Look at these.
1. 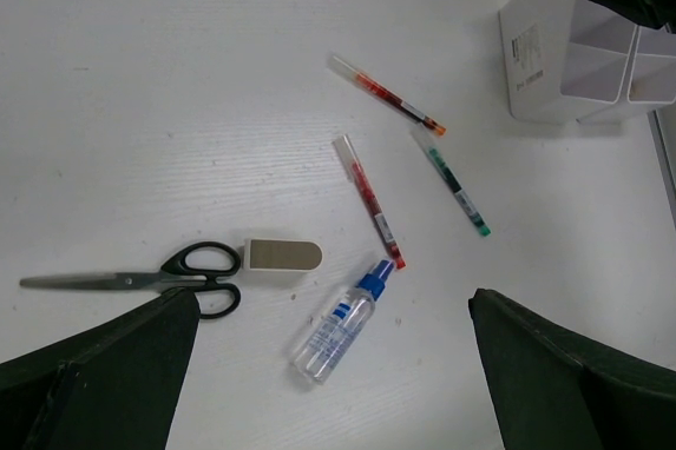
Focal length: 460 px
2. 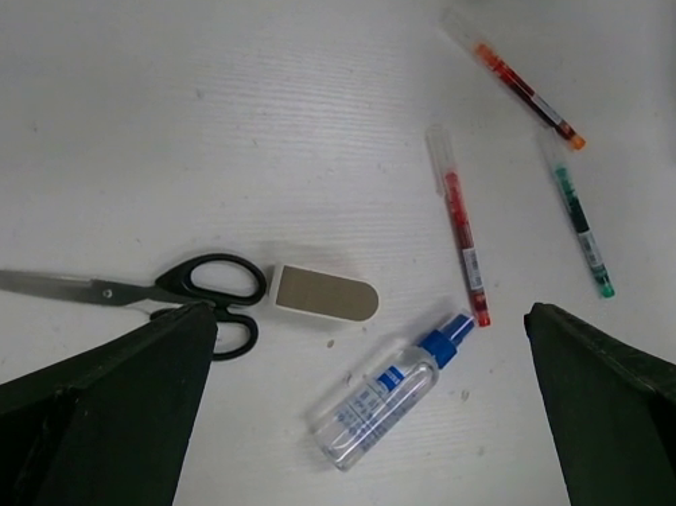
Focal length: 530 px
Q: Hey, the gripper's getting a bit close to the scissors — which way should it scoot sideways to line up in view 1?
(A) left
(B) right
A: (A)
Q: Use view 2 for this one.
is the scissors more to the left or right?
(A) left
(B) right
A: (A)
